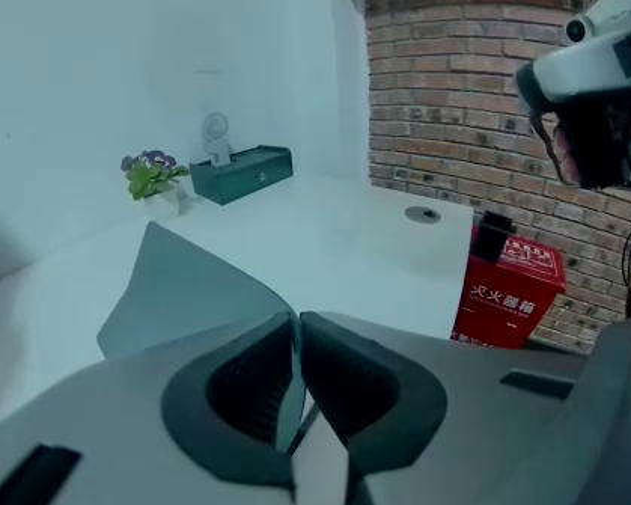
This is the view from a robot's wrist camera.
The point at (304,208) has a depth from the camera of 440mm.
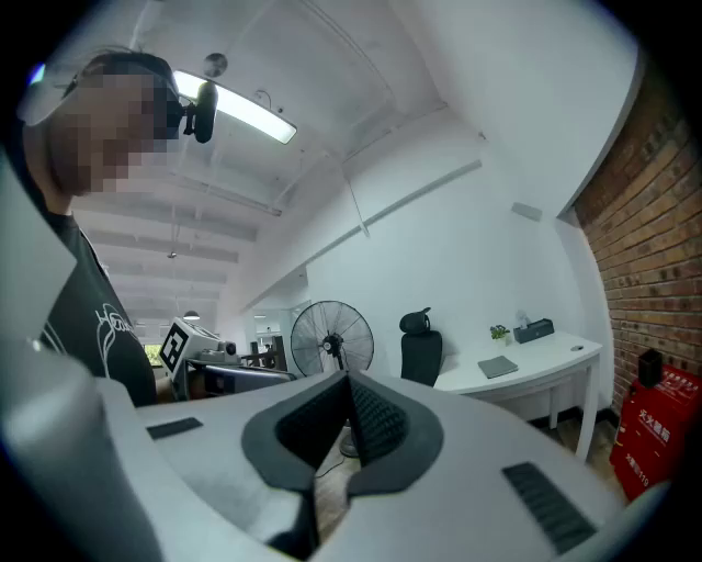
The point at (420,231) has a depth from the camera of 1295mm.
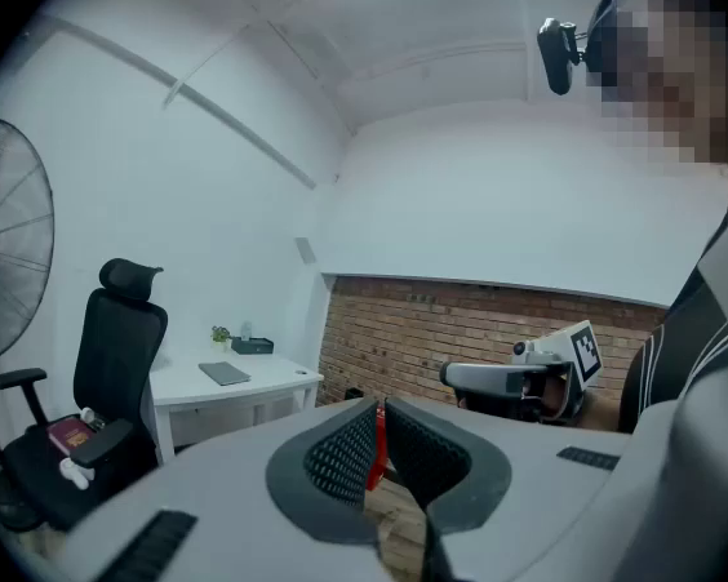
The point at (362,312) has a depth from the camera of 1422mm.
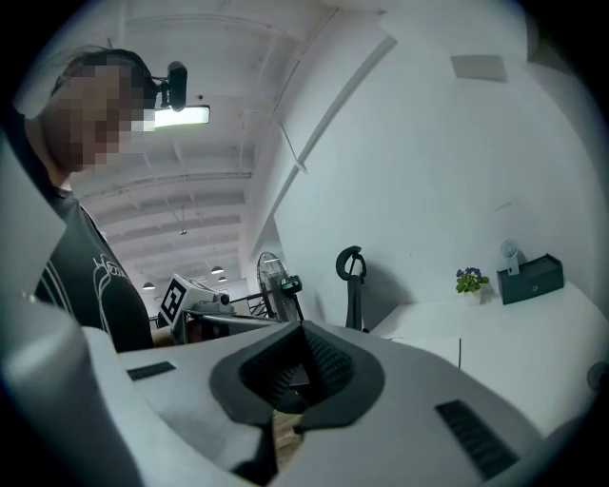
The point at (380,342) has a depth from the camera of 71mm.
